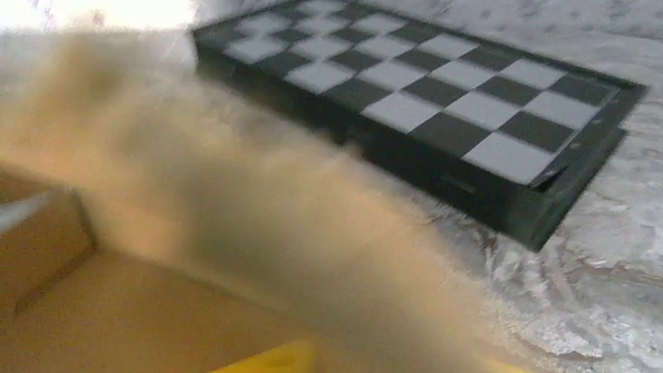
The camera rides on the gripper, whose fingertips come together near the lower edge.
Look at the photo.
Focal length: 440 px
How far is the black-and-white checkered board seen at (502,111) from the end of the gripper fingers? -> Around 24.8cm to the black-and-white checkered board seen at (502,111).
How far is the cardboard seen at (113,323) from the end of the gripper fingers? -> Around 16.8cm to the cardboard seen at (113,323).
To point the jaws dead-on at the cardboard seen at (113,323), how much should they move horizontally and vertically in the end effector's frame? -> In the tool frame, pointing the fingers straight at the cardboard seen at (113,323) calls for a shift of 11.9cm to the left and 7.4cm down.
